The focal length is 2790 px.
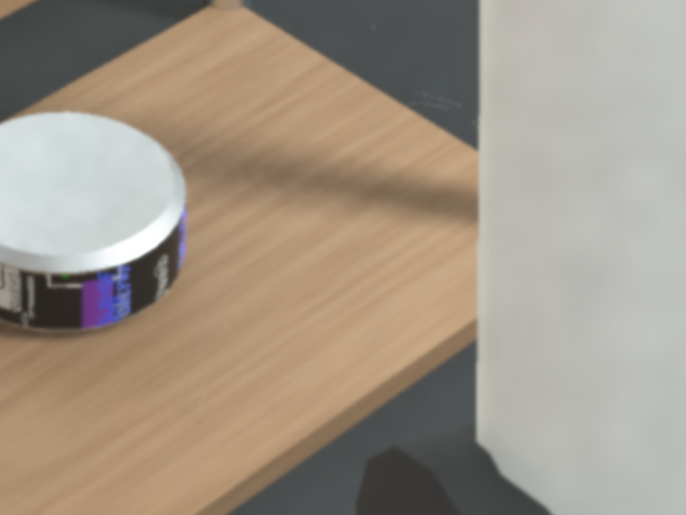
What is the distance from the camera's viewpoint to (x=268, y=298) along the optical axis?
0.97 m

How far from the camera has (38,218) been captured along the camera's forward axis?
3.087 ft

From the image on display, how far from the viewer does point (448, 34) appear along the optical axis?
1.11m

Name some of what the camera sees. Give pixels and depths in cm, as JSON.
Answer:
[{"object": "can", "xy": [61, 222], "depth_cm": 94.0}]

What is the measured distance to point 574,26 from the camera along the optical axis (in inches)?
23.92

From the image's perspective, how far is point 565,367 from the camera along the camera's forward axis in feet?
2.15
